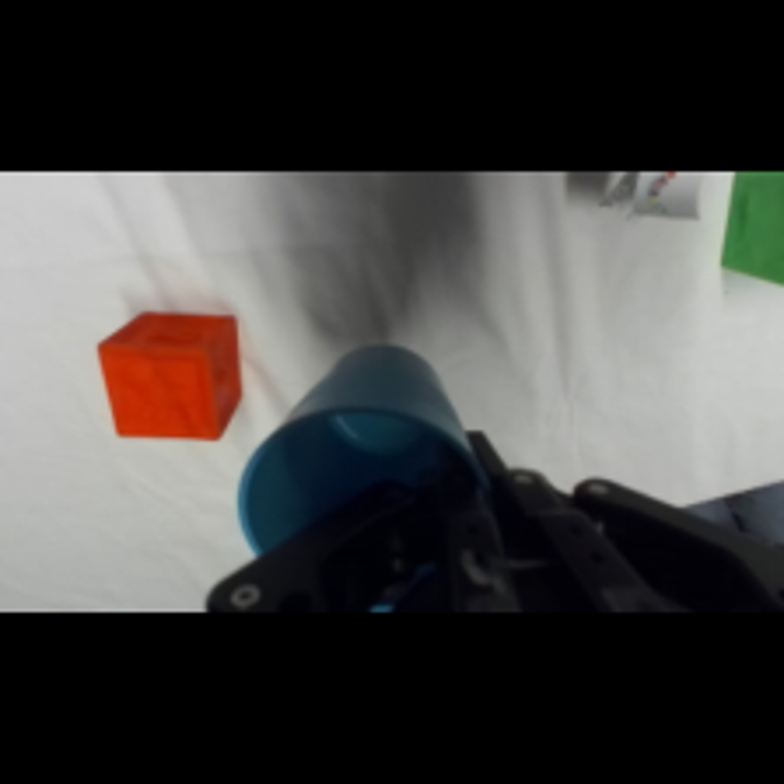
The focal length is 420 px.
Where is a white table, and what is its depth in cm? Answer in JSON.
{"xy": [526, 316], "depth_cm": 26.7}
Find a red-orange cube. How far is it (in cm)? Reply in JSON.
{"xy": [169, 376], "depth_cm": 22.2}
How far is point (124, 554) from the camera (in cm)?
34.0
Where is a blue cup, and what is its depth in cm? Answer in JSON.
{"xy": [351, 460], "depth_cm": 18.9}
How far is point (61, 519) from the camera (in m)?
0.321
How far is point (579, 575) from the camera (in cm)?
7.7
